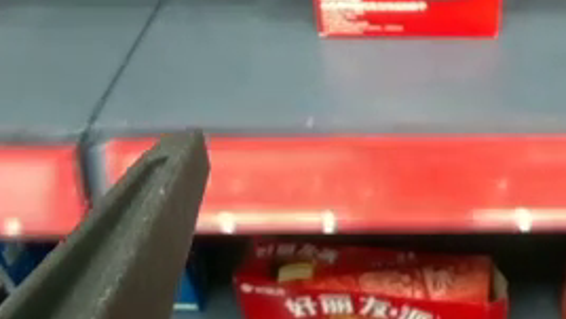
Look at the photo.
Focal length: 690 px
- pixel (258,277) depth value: 64.3 centimetres
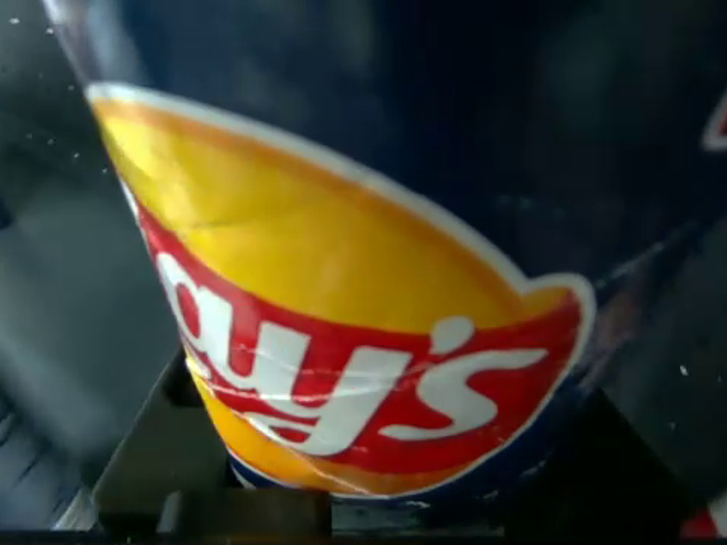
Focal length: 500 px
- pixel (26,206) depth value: 52.6 centimetres
